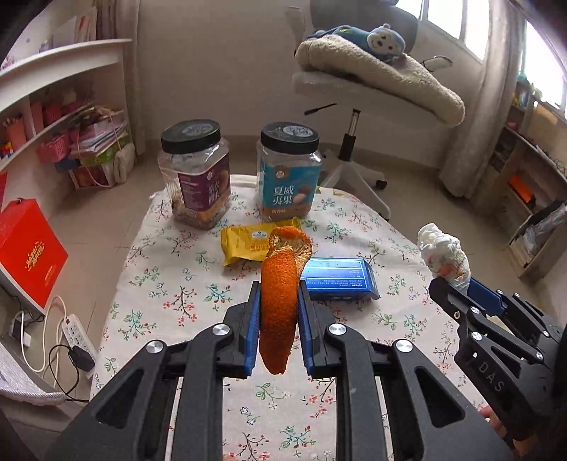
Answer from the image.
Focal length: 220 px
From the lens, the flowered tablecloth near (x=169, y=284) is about 28.5 cm away.
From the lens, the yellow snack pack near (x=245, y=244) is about 33.0 cm away.
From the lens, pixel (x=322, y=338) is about 7.6 cm away.
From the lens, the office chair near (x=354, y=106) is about 50.2 cm away.
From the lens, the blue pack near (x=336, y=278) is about 27.7 cm away.
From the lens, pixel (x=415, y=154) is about 122.3 cm away.
